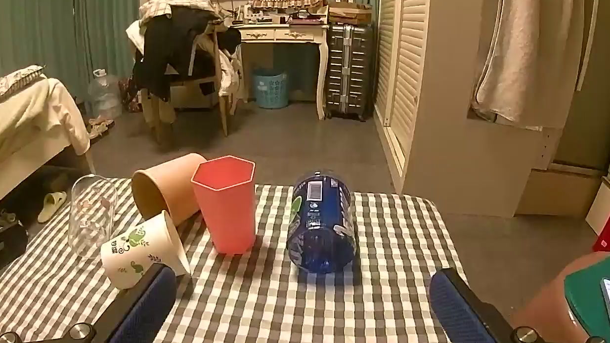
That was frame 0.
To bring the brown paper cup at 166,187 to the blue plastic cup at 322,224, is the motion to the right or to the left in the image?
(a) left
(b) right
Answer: (b) right
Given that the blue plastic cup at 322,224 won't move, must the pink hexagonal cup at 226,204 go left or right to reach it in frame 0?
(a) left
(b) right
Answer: (b) right
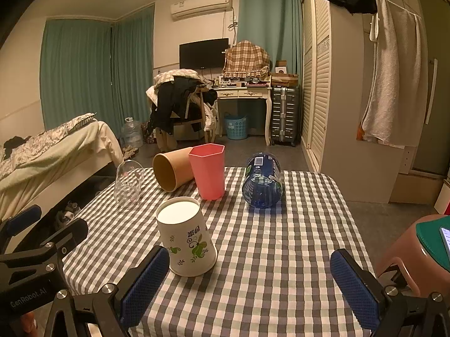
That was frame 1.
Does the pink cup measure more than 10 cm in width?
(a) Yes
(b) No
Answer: (b) No
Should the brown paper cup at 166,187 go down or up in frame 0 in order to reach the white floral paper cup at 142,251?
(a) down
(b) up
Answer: (a) down
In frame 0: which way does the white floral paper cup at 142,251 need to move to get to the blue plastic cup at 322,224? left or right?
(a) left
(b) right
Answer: (b) right
